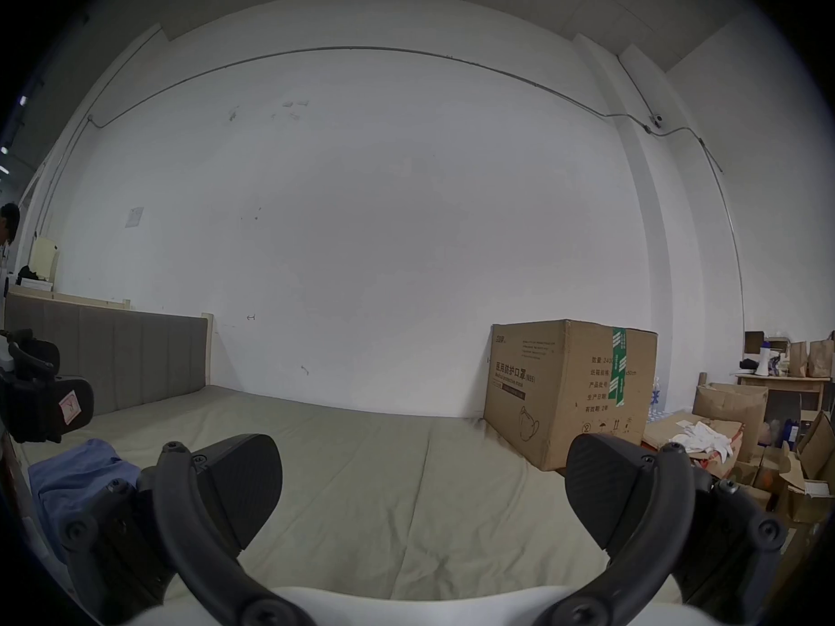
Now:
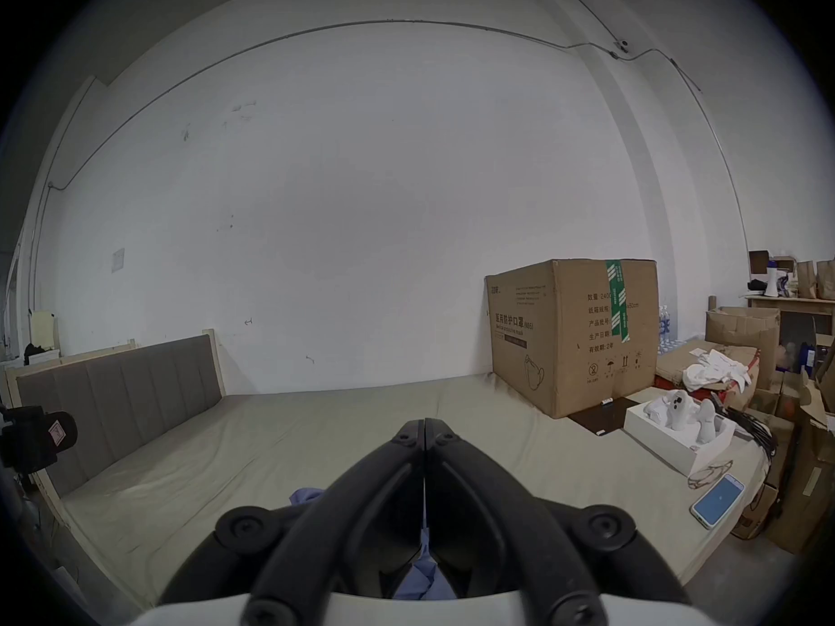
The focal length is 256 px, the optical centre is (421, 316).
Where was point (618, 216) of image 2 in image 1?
[626, 286]
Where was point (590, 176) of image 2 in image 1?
[606, 244]
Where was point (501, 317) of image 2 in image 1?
[502, 366]
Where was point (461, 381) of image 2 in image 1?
[450, 421]
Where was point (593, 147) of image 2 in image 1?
[613, 217]
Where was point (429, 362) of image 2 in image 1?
[422, 397]
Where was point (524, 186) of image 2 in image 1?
[544, 245]
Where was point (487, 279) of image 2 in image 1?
[494, 327]
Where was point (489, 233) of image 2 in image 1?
[504, 284]
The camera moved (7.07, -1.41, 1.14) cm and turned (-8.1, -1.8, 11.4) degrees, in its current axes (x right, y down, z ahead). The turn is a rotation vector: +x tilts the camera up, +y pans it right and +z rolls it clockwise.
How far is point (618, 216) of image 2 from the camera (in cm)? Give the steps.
Same point in image 1: (626, 286)
Lens distortion: too large to triangulate
Depth by eye ≈ 132.7 cm
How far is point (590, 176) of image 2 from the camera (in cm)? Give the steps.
Same point in image 1: (606, 244)
Lens distortion: too large to triangulate
Depth by eye ≈ 128.7 cm
